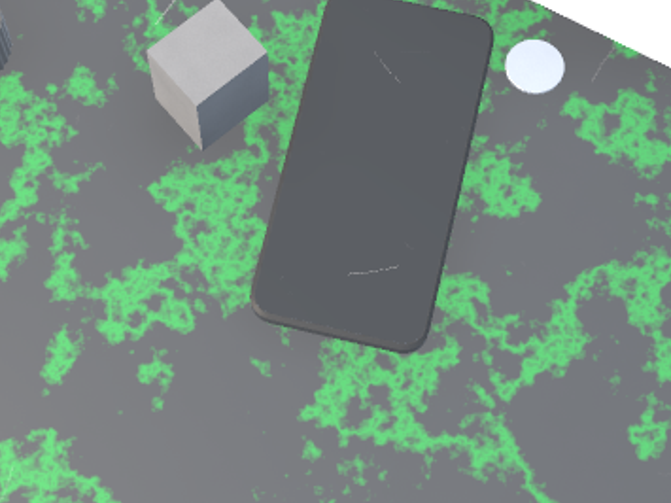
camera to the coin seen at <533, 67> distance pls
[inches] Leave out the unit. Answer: 25.5
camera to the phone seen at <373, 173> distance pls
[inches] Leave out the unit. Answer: 24.6
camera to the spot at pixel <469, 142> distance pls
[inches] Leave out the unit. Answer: 24.8
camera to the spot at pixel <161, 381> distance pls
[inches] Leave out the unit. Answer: 23.8
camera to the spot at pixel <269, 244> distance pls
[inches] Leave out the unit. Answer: 24.2
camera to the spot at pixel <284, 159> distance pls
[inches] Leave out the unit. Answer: 25.0
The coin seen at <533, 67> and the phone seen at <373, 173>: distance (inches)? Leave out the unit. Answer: 3.2
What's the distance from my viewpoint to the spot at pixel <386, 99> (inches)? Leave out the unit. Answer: 25.0
